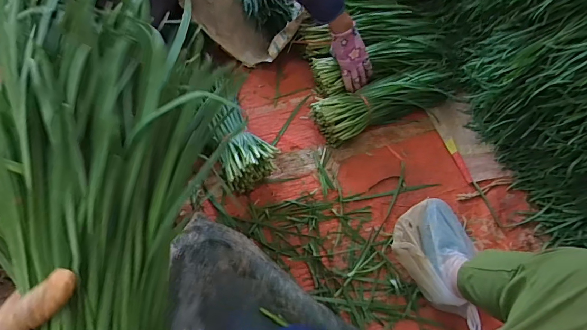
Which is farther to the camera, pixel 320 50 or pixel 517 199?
pixel 320 50

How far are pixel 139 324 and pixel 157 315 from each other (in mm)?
16

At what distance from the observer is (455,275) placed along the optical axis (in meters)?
0.755

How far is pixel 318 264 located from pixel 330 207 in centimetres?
14.1

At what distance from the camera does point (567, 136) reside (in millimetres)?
842

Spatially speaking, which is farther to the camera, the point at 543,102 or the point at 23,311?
the point at 543,102

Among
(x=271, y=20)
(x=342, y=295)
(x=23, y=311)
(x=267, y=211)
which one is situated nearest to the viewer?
(x=23, y=311)

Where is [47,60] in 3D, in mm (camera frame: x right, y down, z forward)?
(-191, -82, 298)

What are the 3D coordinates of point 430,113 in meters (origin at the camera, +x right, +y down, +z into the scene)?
(0.375, -0.139, 1.044)

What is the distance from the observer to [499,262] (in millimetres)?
592

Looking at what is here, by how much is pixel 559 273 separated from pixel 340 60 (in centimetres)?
71.5

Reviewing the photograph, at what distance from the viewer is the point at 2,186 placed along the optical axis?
0.283 m

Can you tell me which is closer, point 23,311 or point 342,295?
point 23,311

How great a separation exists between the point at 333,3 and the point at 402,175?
0.461m

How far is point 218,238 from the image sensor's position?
0.474 m

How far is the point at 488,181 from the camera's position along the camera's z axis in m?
0.948

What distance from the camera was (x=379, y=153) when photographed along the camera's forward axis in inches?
38.80

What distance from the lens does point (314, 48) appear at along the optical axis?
1.094 m

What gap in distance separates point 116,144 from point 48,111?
0.052 metres

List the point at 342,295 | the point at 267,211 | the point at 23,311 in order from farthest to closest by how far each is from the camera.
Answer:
the point at 267,211 > the point at 342,295 > the point at 23,311

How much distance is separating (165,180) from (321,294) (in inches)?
22.97

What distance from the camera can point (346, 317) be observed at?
0.796m

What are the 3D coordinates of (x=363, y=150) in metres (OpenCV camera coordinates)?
(0.181, -0.038, 0.994)
